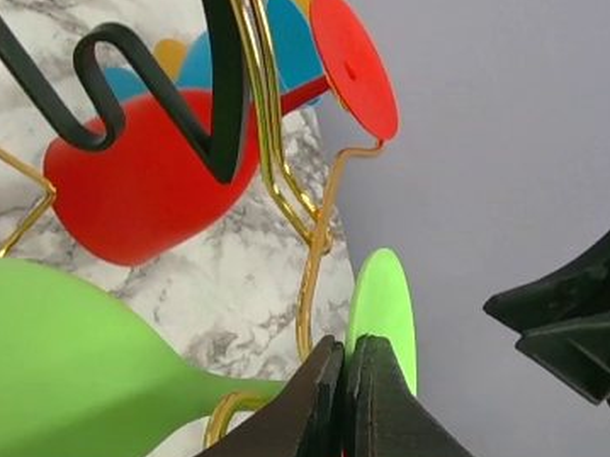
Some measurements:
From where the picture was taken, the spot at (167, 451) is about 53.0 centimeters away.
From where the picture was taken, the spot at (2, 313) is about 17.8 centimeters away.
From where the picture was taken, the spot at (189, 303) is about 59.6 centimeters away.
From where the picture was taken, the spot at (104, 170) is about 34.5 centimeters away.
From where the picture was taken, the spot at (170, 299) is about 57.5 centimeters away.
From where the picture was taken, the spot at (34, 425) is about 16.6 centimeters away.
